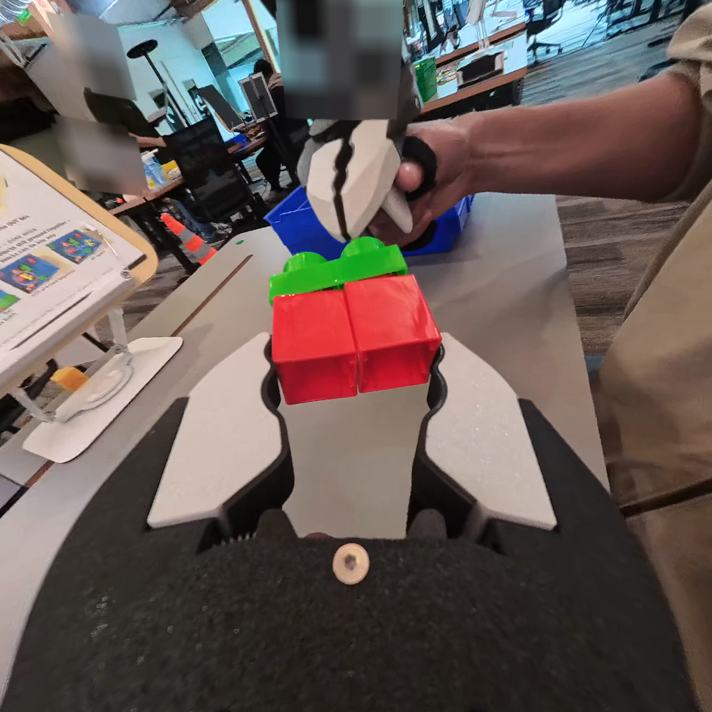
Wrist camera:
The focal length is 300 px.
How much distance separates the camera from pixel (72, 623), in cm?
That's 4.6 centimetres.
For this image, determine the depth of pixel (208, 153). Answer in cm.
Estimated at 244.2 centimetres.
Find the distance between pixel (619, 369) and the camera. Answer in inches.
About 9.8 inches.
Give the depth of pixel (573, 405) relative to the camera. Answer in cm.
I'd say 21.9 centimetres.
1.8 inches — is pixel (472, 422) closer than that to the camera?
no
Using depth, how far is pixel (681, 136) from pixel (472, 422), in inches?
Straight line: 14.0 inches.
